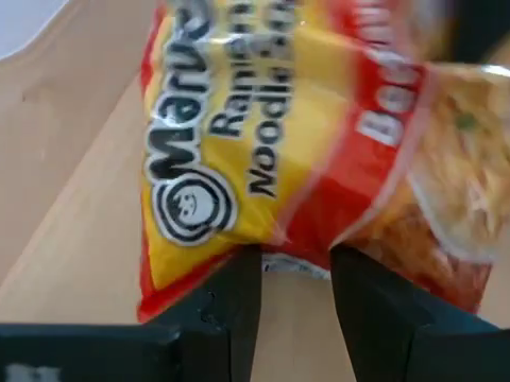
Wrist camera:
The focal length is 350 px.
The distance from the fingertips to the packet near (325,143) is 42 mm.
